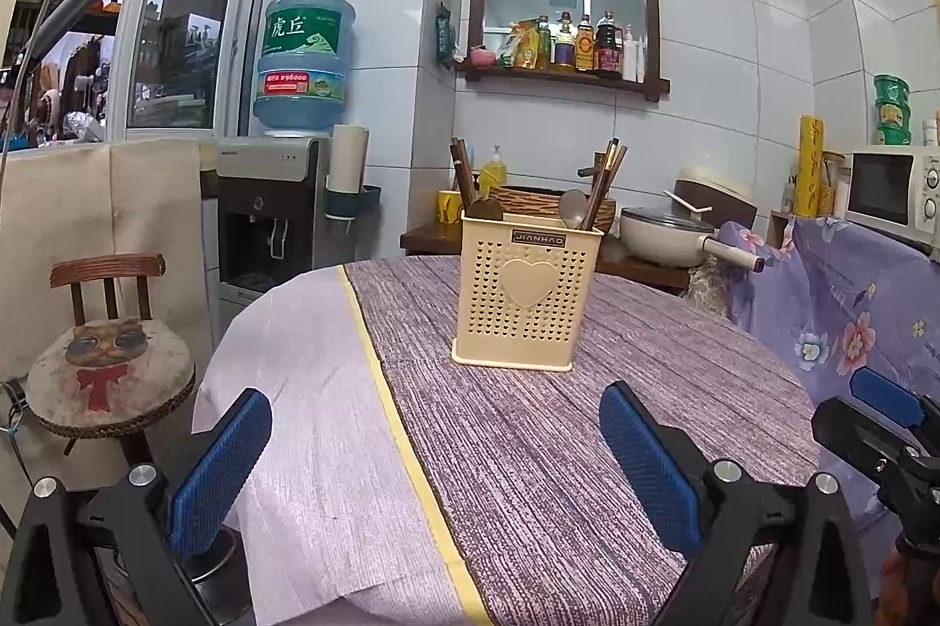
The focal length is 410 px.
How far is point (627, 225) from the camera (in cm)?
100.1
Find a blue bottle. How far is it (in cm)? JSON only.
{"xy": [305, 63], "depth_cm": 90.7}
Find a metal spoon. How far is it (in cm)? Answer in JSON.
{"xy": [571, 205], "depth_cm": 42.3}
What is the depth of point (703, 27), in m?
1.071
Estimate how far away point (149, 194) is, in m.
0.802
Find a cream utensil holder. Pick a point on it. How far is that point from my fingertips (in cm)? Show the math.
Where the fingertips would meet: at (433, 378), depth ≈ 13.1 cm
Cream utensil holder: at (526, 270), depth ≈ 38.9 cm
Forward = object depth − fingertip depth = 38.9 − 13.1 = 25.8 cm
Right of the fingertips ≈ 9.0 cm
Down from the fingertips ≈ -3.6 cm
Total distance = √(forward² + right² + down²) = √(25.8² + 9.0² + (-3.6)²) = 27.6 cm
